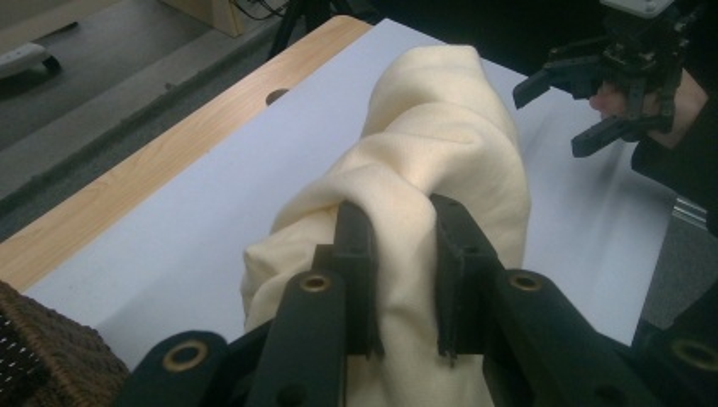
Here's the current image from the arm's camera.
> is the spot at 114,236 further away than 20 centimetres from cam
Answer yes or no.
yes
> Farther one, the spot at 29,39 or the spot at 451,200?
the spot at 29,39
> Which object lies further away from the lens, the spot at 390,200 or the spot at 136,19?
the spot at 136,19
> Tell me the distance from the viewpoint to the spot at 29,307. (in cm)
24.9 centimetres
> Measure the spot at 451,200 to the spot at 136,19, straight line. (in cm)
218.1 centimetres
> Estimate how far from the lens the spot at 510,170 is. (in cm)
12.4 centimetres
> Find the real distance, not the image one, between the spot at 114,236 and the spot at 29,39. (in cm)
116.3 centimetres
